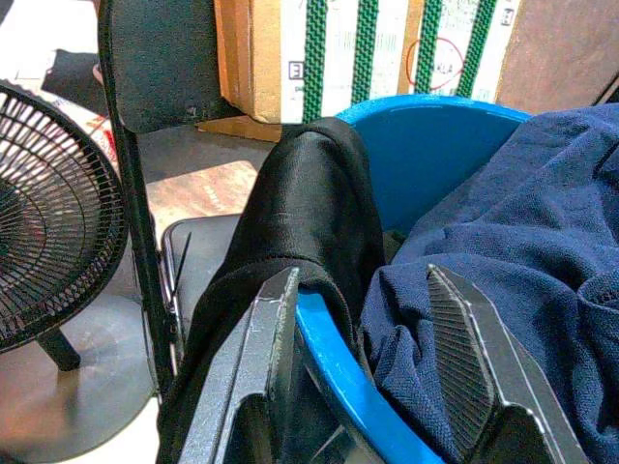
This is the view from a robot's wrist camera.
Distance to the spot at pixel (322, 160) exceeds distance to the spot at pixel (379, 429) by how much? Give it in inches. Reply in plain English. The spot at pixel (322, 160) is more remote from the camera than the spot at pixel (379, 429) by 3.5 inches.
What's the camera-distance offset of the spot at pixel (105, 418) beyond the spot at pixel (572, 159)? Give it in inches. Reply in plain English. Depth-wise, the spot at pixel (105, 418) exceeds the spot at pixel (572, 159) by 16.7 inches.
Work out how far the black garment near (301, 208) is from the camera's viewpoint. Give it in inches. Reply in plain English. Seen from the camera, the black garment near (301, 208) lies at a depth of 7.1 inches.
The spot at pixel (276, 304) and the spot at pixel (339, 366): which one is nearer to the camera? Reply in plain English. In the comparison between the spot at pixel (276, 304) and the spot at pixel (339, 366), the closer to the camera is the spot at pixel (276, 304).
